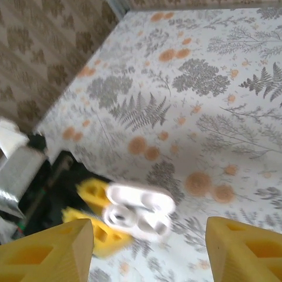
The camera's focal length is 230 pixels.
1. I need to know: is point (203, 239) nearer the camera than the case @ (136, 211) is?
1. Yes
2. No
2
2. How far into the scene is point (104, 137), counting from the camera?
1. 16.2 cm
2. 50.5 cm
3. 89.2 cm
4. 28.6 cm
2
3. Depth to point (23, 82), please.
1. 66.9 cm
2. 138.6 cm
1
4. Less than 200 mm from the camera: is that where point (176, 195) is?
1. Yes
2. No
2
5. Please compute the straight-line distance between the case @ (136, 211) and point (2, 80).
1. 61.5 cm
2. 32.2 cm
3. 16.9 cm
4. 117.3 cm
1
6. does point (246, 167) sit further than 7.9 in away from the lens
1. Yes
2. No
1
